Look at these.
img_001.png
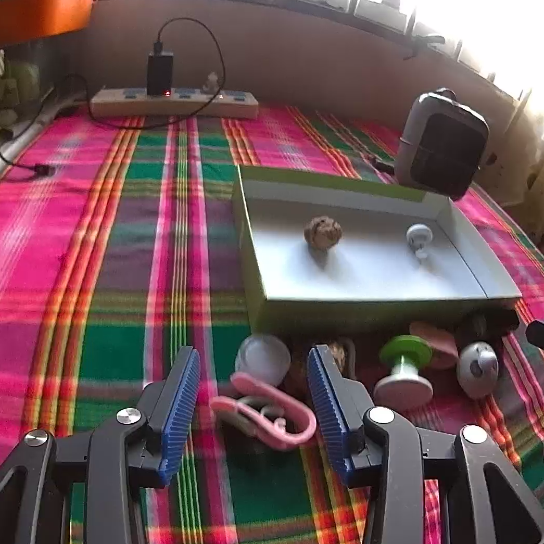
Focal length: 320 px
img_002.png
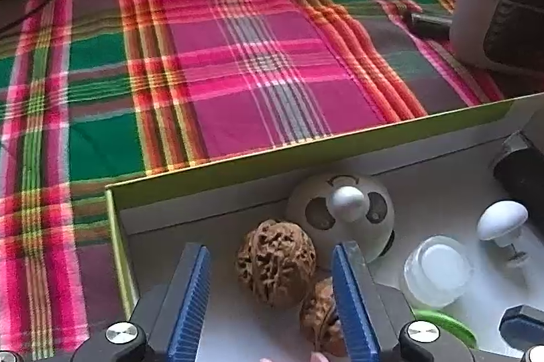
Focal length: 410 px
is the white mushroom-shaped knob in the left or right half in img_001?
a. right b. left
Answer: a.
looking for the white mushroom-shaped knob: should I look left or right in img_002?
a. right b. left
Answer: a.
